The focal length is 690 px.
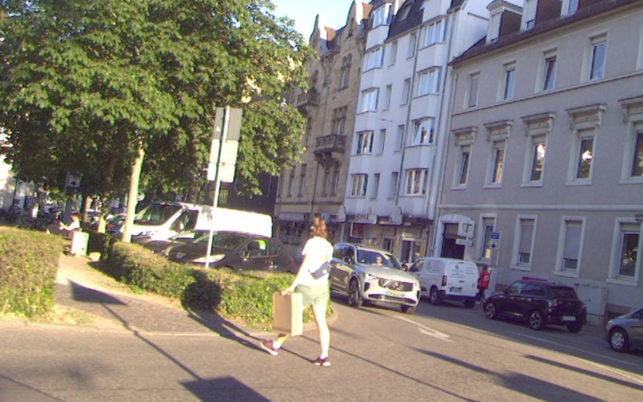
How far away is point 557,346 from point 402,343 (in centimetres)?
648

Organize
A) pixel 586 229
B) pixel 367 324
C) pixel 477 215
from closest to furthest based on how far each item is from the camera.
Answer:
pixel 367 324 < pixel 586 229 < pixel 477 215

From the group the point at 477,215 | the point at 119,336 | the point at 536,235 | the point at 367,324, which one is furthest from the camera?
the point at 477,215

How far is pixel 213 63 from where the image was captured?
1762 cm

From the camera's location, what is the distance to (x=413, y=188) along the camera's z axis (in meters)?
38.6

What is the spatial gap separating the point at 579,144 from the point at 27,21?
801 inches

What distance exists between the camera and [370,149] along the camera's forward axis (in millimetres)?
48579

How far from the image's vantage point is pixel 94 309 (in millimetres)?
10052

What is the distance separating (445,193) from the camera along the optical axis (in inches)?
1408

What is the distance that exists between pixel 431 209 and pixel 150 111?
23.2m

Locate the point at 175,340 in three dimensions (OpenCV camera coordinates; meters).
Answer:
(-1.81, 1.70, 8.76)

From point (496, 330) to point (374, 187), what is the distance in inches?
1007

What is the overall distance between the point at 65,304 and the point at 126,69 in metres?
7.69

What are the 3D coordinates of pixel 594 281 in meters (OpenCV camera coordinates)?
(10.19, 2.87, 24.76)

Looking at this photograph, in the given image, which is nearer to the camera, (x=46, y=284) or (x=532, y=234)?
(x=46, y=284)

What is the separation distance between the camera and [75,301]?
10510 millimetres

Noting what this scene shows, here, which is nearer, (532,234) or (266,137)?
(266,137)

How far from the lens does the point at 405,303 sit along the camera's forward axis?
755 inches

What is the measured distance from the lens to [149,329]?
9334 mm

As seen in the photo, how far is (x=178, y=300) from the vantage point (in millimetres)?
11994

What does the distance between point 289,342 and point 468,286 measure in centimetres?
1903

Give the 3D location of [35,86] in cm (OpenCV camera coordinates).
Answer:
(-588, -226, 1506)

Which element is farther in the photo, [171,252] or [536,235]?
[536,235]
